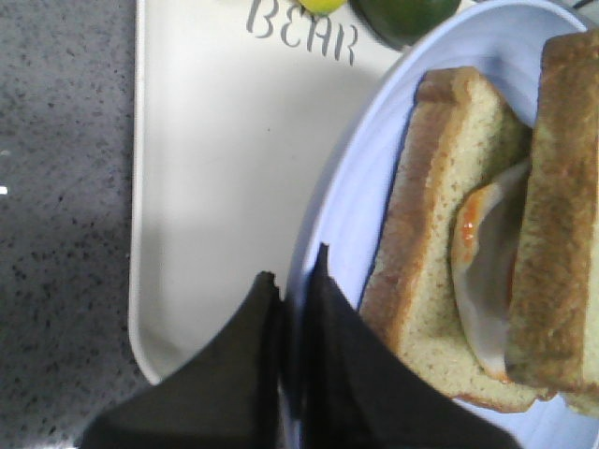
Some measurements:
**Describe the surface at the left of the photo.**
A dark, speckled countertop

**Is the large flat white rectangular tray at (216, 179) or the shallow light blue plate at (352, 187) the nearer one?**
Pretty sure it's the shallow light blue plate.

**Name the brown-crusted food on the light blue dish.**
Slices of bread, like a sandwich

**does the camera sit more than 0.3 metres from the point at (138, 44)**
no

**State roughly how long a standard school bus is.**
A full-size school bus is roughly 11 to 12 metres long.

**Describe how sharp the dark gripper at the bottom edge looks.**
The dark gripper is blurry and out of focus.

